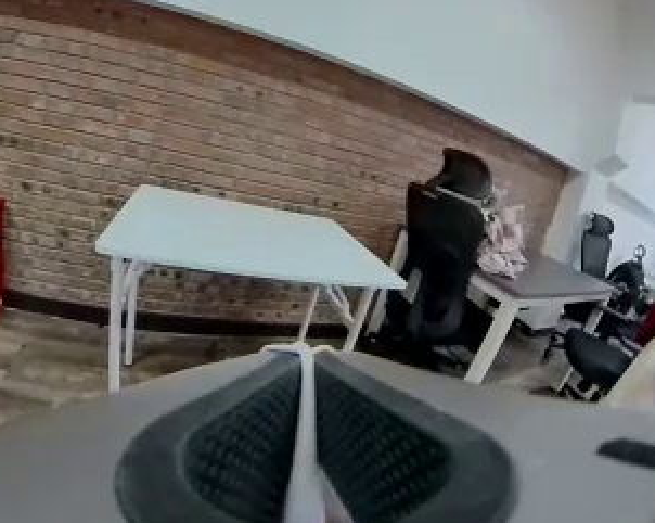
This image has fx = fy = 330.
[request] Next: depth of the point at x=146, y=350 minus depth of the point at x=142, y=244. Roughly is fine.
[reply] The point at x=146, y=350 is 72 centimetres farther back.
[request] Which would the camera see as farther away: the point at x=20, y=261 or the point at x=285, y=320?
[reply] The point at x=285, y=320 is further.
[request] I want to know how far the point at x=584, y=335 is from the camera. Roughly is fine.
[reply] I'd estimate 171 centimetres.
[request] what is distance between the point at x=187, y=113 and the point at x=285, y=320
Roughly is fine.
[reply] That's roughly 118 centimetres.
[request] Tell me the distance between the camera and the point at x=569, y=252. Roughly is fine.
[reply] It's roughly 250 centimetres from the lens.
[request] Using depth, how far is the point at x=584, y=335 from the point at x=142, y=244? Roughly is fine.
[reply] My estimate is 224 centimetres.
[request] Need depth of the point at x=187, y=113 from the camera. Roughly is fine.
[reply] Looks like 118 centimetres.
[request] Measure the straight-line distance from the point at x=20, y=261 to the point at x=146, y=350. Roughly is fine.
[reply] My estimate is 71 centimetres.
